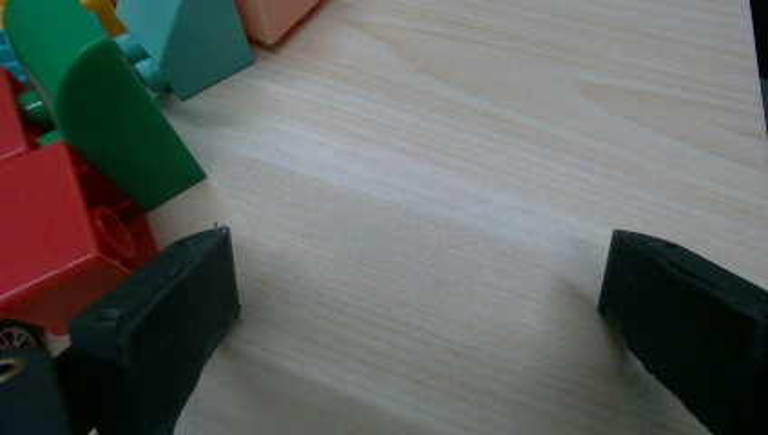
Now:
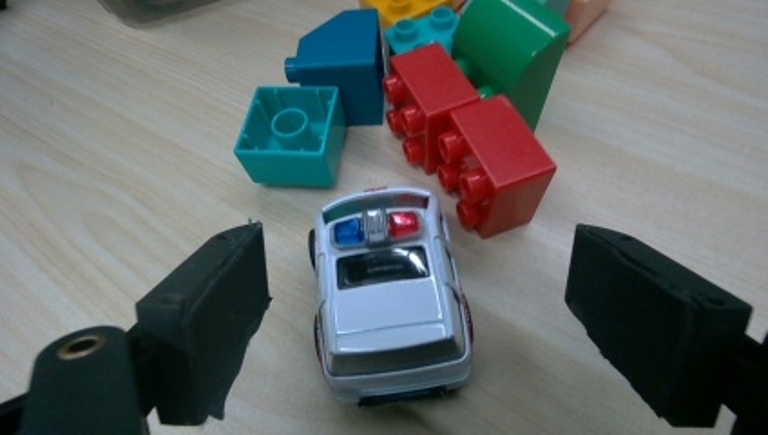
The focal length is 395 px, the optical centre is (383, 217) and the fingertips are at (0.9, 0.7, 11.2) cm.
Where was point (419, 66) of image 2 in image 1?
out of view
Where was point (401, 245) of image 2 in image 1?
out of view
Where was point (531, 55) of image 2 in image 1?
[60, 76]
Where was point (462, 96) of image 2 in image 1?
[1, 150]
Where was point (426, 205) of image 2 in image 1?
out of view
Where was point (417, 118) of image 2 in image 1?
out of view
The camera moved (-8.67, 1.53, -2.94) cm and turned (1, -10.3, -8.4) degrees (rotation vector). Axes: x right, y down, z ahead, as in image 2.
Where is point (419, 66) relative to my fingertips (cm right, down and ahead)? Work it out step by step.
In image 1: out of view, so can't triangulate
Depth by eye ≈ 13.3 cm
Right of the camera = (x − centre x) × depth / focal length = (419 − 383) × 13.3 / 395 = 1.2 cm
Down from the camera = (y − centre y) × depth / focal length = (66 − 217) × 13.3 / 395 = -5.1 cm
From the fingertips = (right, down, depth) − fingertips = (1.2, -5.1, 13.3) − (0.9, 0.7, 11.2) = (0.3, -5.8, 2.1) cm
If I closed now, would that point be between the fingertips? no
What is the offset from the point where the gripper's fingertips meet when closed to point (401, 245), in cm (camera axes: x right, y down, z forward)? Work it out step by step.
In image 1: out of view, so can't triangulate
Depth by eye ≈ 9.9 cm
Right of the camera = (x − centre x) × depth / focal length = (401 − 383) × 9.9 / 395 = 0.5 cm
Down from the camera = (y − centre y) × depth / focal length = (245 − 217) × 9.9 / 395 = 0.7 cm
From the fingertips = (right, down, depth) − fingertips = (0.5, 0.7, 9.9) − (0.9, 0.7, 11.2) = (-0.4, 0.0, -1.3) cm
If I closed now, would that point be between the fingertips? yes
